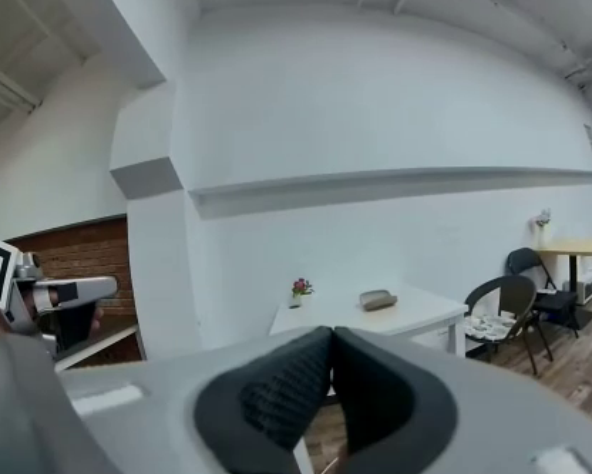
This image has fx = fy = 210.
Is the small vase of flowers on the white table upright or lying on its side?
Upright
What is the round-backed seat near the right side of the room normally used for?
Sitting on
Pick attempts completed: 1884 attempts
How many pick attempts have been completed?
A total of 1884 attempts have been completed.
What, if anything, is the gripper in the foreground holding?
The gripper does not appear to be holding anything.
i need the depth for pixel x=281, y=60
About 120.5 centimeters
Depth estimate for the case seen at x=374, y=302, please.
About 91.5 centimeters
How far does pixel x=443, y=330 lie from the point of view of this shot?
About 72.4 centimeters
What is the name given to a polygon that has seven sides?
A heptagon
